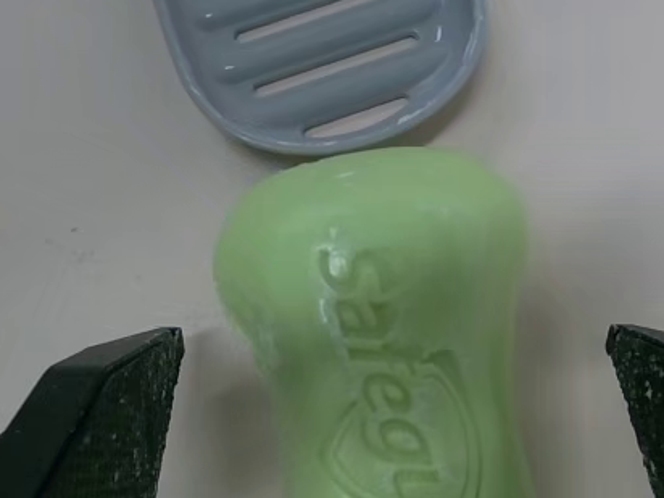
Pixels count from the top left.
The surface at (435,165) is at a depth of 9.4 centimeters.
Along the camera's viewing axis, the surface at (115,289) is 10.8 centimeters out.
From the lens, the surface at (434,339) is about 8.5 centimeters away.
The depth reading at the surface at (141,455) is 8.2 centimeters.
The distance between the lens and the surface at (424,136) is 11.3 centimeters.
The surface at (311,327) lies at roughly 8.6 centimeters from the camera.
